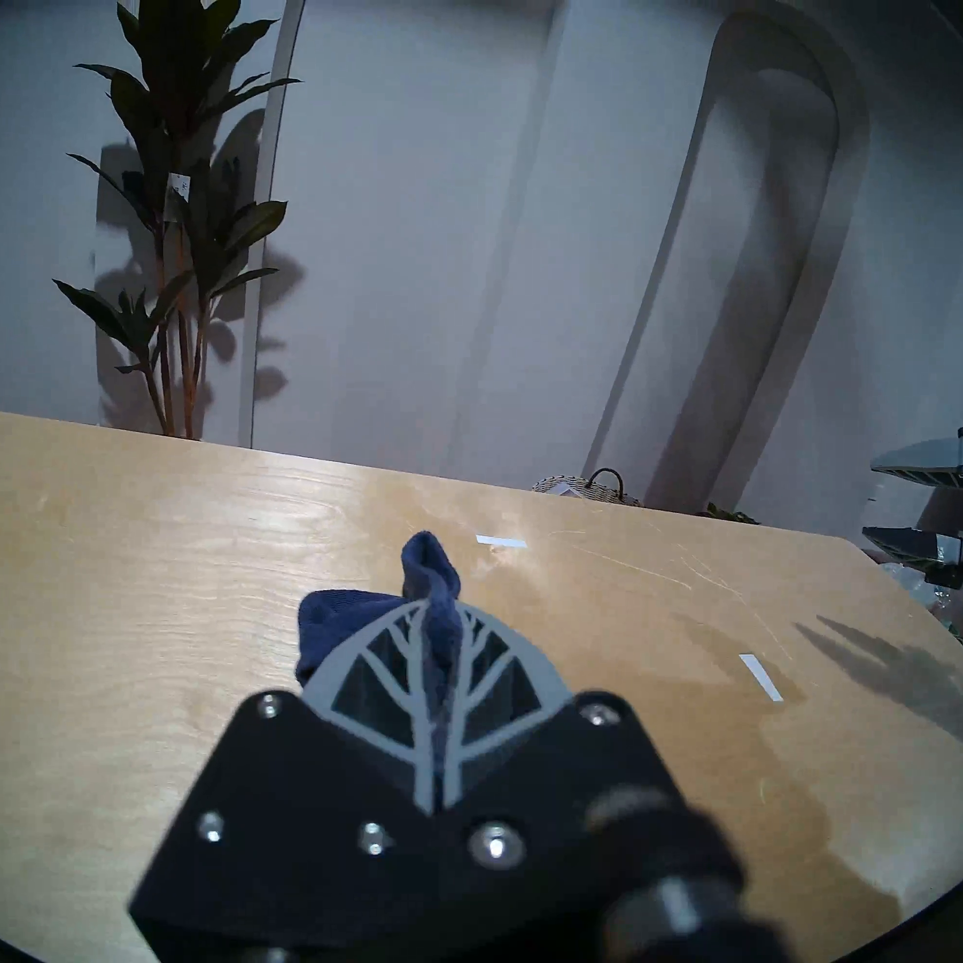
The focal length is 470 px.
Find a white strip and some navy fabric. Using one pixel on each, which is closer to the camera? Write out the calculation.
White strip: at (750, 660), depth ≈ 32.3 cm
Navy fabric: at (336, 613), depth ≈ 26.0 cm
Depths: 26.0 < 32.3
Closer: navy fabric
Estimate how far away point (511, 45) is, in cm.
132.9
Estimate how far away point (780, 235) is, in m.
1.69
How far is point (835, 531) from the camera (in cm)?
218.6
